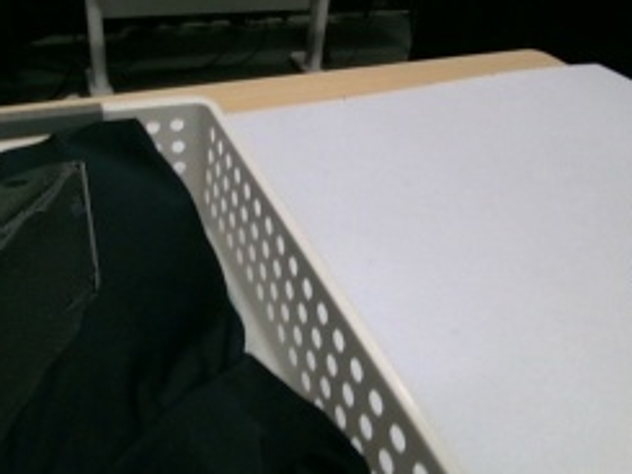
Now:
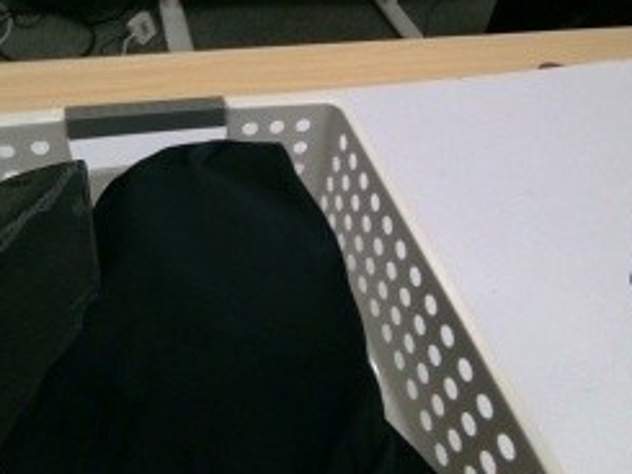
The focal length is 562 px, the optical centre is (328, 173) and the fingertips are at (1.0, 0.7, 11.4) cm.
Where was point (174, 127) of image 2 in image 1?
[55, 131]
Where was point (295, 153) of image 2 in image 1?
[174, 152]
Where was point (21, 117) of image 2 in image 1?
out of view
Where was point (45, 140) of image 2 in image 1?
out of view
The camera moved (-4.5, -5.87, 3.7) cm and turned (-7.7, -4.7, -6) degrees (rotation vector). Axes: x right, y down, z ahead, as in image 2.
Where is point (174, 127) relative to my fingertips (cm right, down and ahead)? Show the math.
Same point in image 1: (55, 131)
Lens distortion: small
Without the rotation = (55, 131) rotated by (7.7, 4.7, 6) degrees = (114, 31)
Disparity in y = 31 - 127 = -96 px
Pixels from centre = 31 - 173 = -142 px
Depth = (focal length * move down - pixels from centre * move ahead) / disparity = (562 * (-5.87) - (-142) * 3.7) / (-96) = (-3298.94 - (-525.4)) / (-96) = -2773.54 / (-96) = 28.9 cm
Right of the camera = (x - centre x) * depth / focal length = (174 - 328) * 28.9 / 562 = -7.9 cm
Down from the camera = (y - centre y) * depth / focal length = (127 - 173) * 28.9 / 562 = -2.4 cm
From the fingertips = (right, down, depth) - fingertips = (-7.9, -2.4, 28.9) - (1.0, 0.7, 11.4) = (-8.9, -3.1, 17.5) cm
Would the fingertips close on that exact spot? no
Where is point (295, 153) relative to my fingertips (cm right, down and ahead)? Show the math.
Same point in image 1: (174, 152)
Lens distortion: small
Without the rotation = (174, 152) rotated by (7.7, 4.7, 6) degrees = (227, 63)
Disparity in y = 63 - 153 = -90 px
Pixels from centre = 63 - 173 = -110 px
Depth = (focal length * move down - pixels from centre * move ahead) / disparity = (562 * (-5.87) - (-110) * 3.7) / (-90) = (-3298.94 - (-407)) / (-90) = -2891.94 / (-90) = 32.1 cm
Right of the camera = (x - centre x) * depth / focal length = (295 - 328) * 32.1 / 562 = -1.9 cm
Down from the camera = (y - centre y) * depth / focal length = (153 - 173) * 32.1 / 562 = -1.1 cm
From the fingertips = (right, down, depth) - fingertips = (-1.9, -1.1, 32.1) - (1.0, 0.7, 11.4) = (-2.9, -1.8, 20.7) cm
Would the fingertips close on that exact spot? no
